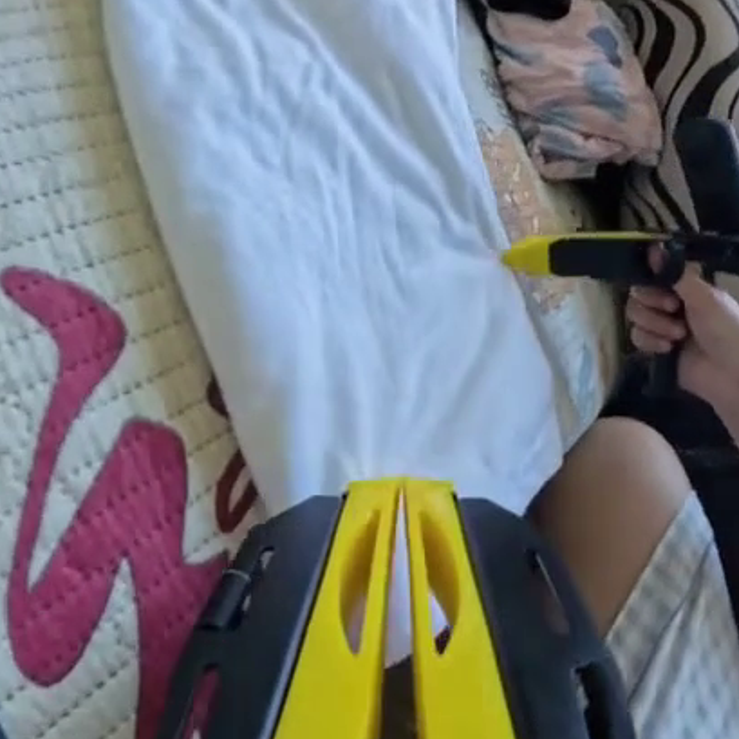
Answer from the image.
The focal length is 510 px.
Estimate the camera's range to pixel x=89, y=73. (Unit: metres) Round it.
0.18
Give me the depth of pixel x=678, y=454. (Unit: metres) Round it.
0.64
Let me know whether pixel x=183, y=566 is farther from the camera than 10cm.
yes
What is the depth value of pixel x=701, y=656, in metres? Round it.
0.31
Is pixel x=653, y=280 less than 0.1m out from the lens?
no
